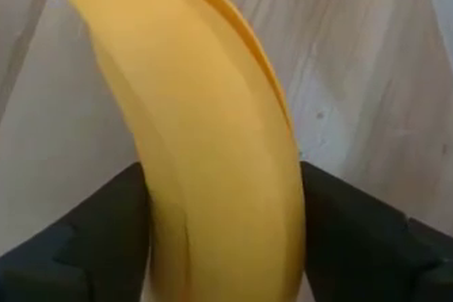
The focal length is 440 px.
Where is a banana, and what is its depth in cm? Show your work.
Position in the image: (187, 72)
Edge pixels: (141, 163), (290, 123)
Size in pixels = sqrt((290 - 141)^2 + (163 - 123)^2) = 154 px
True size ≈ 3.2 cm
Depth = focal length * true size / size in pixels = 440 * 3.2 / 154 = 9.1 cm
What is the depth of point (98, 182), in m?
0.111
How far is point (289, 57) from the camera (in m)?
0.115
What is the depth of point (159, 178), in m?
0.088
